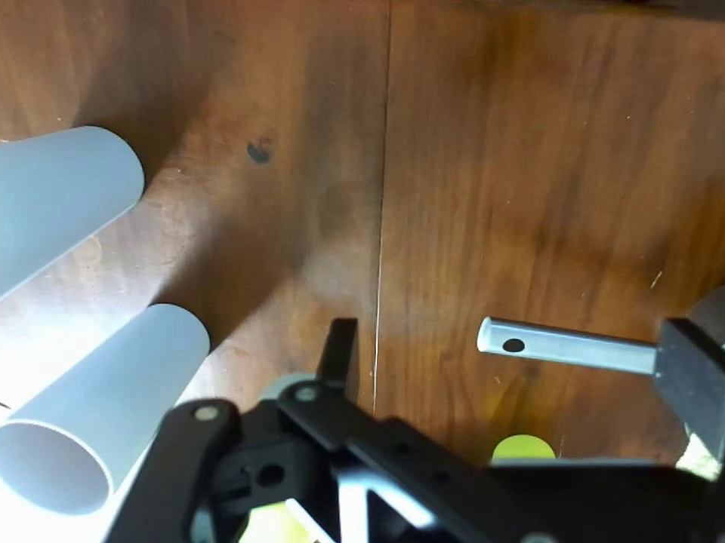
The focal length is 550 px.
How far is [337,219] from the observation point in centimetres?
44.4

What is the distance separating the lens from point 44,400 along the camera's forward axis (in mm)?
386

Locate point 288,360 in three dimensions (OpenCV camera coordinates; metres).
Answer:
(-0.067, 0.083, 0.517)

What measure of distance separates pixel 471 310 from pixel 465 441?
144 mm

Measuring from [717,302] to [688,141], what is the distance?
11.9cm

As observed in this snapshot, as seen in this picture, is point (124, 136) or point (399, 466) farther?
point (124, 136)

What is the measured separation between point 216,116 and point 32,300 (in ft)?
0.883

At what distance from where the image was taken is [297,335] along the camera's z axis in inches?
19.76

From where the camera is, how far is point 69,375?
0.413 meters

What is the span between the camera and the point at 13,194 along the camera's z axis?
0.334m

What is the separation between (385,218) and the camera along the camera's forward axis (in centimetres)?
43.5

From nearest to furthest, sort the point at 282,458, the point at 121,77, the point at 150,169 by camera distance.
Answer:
the point at 282,458, the point at 121,77, the point at 150,169

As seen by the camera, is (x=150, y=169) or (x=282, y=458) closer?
(x=282, y=458)

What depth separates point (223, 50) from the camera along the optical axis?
1.328 feet

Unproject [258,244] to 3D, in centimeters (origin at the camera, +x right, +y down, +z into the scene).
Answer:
(-8.5, -2.2, 46.8)

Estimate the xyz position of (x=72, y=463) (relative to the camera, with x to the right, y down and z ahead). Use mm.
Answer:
(-216, 145, 434)

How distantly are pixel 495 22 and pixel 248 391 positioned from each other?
38.7 centimetres

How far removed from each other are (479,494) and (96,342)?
0.546 metres

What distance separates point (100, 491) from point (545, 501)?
1.345 feet

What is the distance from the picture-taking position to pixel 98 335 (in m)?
0.546

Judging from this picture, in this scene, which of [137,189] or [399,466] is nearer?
[399,466]

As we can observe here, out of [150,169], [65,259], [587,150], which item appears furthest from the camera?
[65,259]

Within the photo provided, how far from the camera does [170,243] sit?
486 mm
